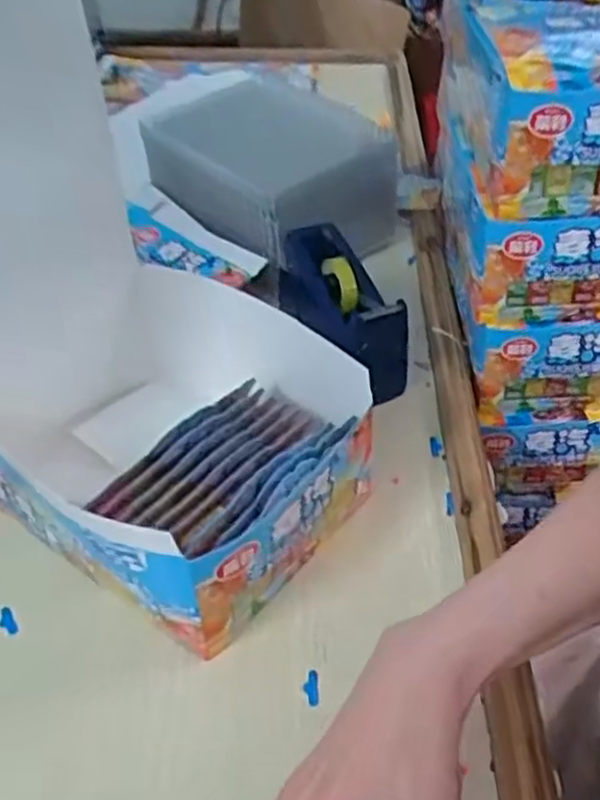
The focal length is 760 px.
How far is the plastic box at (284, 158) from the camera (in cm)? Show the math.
Edges: (142, 119), (393, 234)
Actual size ≈ 26.7 cm
Size in the image = sqrt((393 - 142)^2 + (234 - 119)^2) = 276 px
Depth = focal length * actual size / size in the image = 760 * 26.7 / 276 = 73.5 cm
